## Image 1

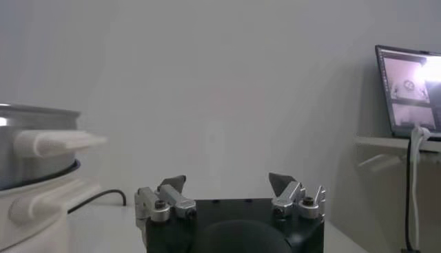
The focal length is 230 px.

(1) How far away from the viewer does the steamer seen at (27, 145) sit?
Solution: 20 centimetres
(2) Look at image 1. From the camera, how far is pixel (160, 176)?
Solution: 57 centimetres
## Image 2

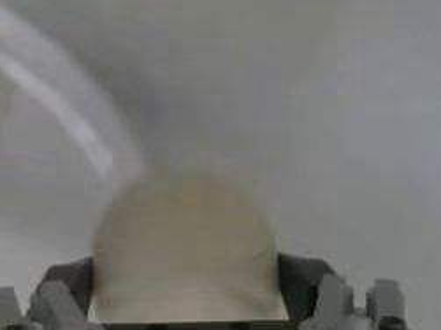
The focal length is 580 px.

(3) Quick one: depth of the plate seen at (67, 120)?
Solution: 30 centimetres
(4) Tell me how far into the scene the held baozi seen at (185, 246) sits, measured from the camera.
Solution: 23 centimetres
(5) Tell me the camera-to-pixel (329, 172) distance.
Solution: 38 centimetres
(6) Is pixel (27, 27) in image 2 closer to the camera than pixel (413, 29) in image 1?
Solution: yes
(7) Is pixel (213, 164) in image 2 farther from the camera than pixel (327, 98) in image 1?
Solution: no
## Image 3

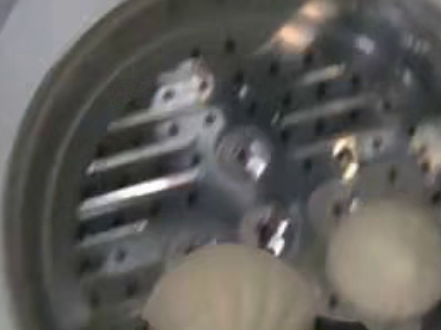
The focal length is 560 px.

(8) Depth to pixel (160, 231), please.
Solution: 36 centimetres
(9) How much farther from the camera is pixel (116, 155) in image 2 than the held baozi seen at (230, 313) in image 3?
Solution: 8 centimetres
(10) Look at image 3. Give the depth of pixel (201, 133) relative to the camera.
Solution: 38 centimetres
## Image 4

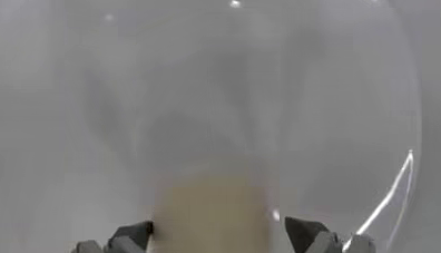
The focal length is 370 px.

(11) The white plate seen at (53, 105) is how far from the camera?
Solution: 25 centimetres
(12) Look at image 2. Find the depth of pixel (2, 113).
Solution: 30 centimetres
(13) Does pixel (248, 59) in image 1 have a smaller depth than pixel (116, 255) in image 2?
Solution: no
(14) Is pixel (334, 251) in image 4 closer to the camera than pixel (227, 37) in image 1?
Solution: yes
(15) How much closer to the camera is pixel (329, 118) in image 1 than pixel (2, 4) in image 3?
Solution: 49 centimetres
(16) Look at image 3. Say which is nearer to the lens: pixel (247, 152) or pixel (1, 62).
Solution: pixel (247, 152)
